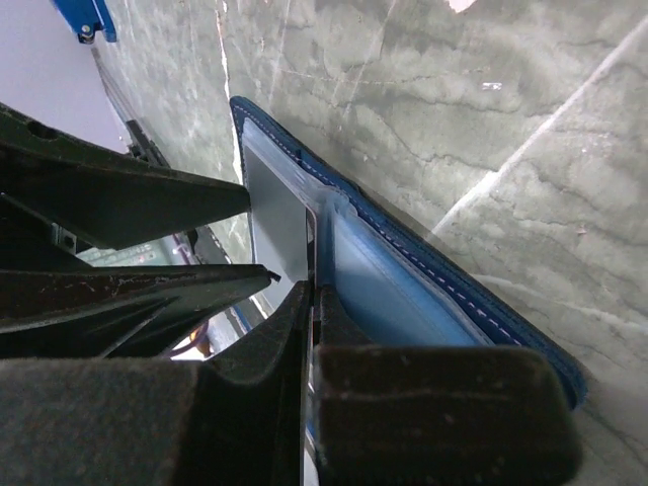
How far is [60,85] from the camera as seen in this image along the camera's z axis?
0.593 metres

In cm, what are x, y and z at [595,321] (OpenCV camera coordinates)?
(4.6, 1.4, 6.9)

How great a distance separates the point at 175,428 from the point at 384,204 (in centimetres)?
8.7

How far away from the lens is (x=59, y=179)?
0.457 feet

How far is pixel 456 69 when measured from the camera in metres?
0.074

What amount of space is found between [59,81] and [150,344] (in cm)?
61.2

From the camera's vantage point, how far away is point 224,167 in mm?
233

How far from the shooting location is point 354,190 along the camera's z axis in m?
0.118

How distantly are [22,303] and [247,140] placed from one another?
0.095 metres

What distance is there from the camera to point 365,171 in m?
0.112

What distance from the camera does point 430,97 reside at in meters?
0.082

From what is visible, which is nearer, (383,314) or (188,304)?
(383,314)

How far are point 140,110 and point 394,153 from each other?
1.390 feet

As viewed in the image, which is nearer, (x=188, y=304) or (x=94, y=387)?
(x=94, y=387)

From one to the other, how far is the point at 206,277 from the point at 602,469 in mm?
123

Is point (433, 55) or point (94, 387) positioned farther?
point (433, 55)

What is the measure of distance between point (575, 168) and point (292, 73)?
92mm

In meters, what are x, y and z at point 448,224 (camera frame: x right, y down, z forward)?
(0.027, -0.004, 0.092)

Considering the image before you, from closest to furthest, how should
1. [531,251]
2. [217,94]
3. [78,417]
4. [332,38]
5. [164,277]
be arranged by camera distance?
[78,417] < [531,251] < [332,38] < [164,277] < [217,94]

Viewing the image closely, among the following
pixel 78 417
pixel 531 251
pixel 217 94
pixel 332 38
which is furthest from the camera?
pixel 217 94

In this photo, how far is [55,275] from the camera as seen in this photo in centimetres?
11.8

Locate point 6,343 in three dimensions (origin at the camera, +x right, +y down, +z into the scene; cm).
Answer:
(-10.0, 3.2, 12.2)

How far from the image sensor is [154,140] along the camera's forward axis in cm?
42.4
